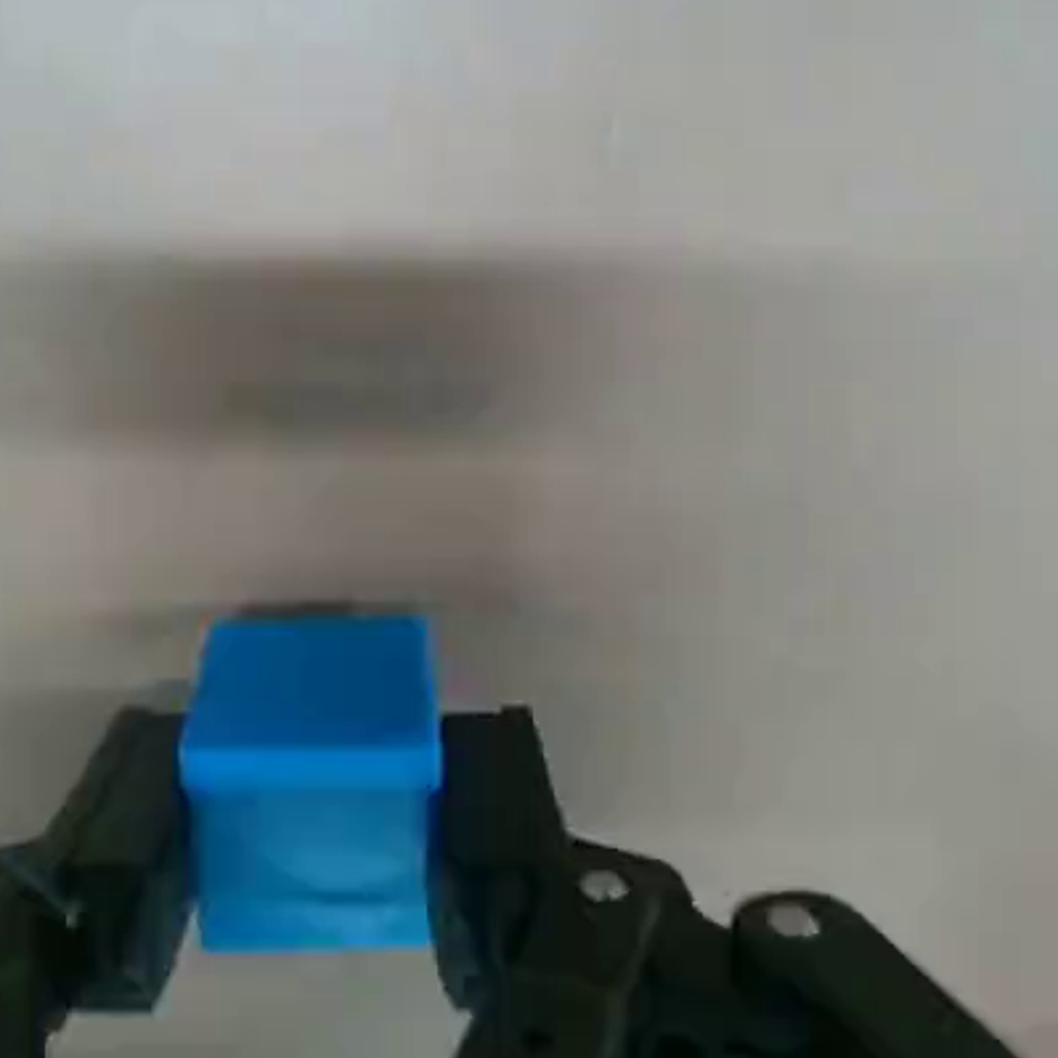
What would you say the width of the blue block is, in m? Return JSON.
=> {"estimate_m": 0.031}
How long is the blue block, in m? Return JSON.
=> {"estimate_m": 0.045}
Depth of the blue block from the viewer, in m? Return JSON.
=> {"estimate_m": 0.125}
